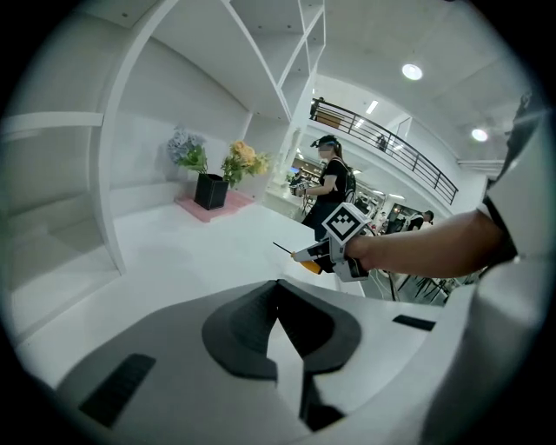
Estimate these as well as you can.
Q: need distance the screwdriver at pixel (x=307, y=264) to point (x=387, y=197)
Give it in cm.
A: 530.5
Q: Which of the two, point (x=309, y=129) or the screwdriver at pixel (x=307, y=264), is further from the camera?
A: point (x=309, y=129)
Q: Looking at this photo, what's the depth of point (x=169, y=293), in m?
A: 0.177
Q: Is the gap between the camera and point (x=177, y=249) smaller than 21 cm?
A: no
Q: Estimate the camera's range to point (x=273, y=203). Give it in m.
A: 1.346
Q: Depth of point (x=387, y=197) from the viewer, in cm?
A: 383.5
